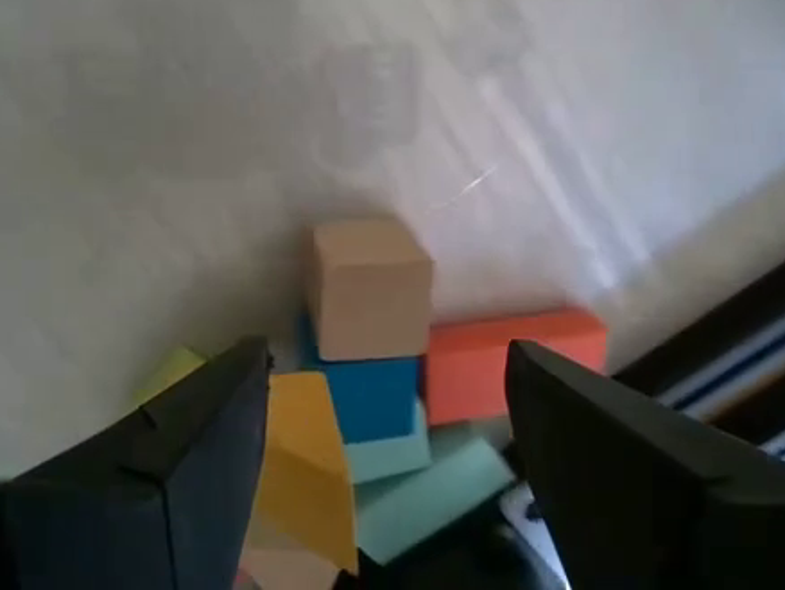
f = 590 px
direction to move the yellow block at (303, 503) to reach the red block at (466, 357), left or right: right
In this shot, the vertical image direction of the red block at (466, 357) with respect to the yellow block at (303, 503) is up.
